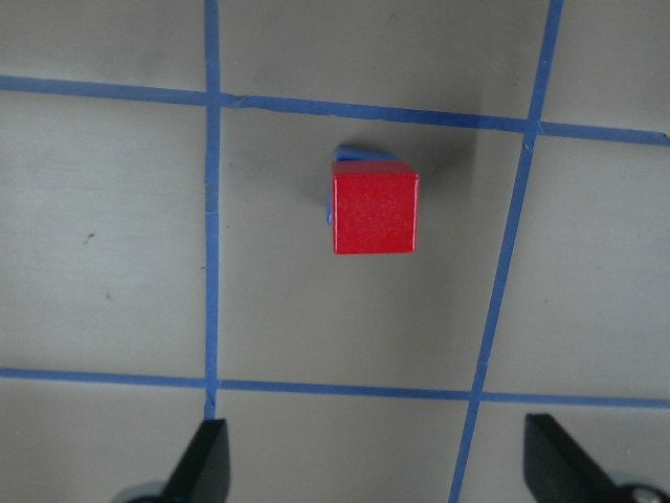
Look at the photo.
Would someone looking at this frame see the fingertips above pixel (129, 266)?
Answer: no
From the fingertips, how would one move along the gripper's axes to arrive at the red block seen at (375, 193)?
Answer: right: 9 mm / up: 81 mm / forward: 119 mm
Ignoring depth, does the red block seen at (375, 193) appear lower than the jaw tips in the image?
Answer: no
